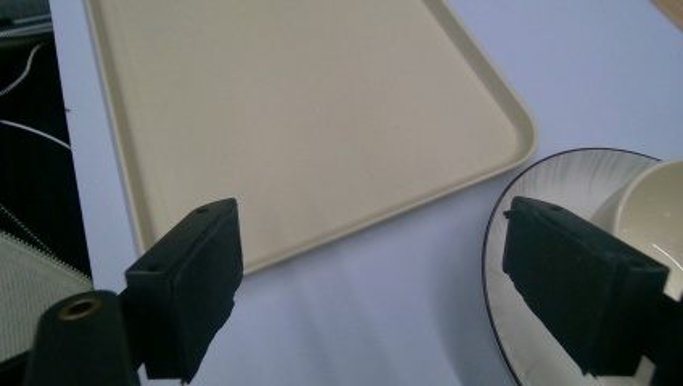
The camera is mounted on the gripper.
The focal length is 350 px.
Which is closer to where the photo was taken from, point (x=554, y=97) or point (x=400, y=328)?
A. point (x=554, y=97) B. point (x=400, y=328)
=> B.
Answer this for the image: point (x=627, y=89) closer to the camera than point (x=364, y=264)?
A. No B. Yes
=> A.
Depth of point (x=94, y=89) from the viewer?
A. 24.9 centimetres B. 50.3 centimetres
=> A.
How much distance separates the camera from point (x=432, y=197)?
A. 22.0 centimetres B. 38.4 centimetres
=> A.
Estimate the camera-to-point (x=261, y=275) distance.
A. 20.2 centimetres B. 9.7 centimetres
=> A.
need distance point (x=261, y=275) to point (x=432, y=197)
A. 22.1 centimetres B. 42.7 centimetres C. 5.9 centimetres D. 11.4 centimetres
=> D.
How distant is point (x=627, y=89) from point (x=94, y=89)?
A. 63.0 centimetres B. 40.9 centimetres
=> B.
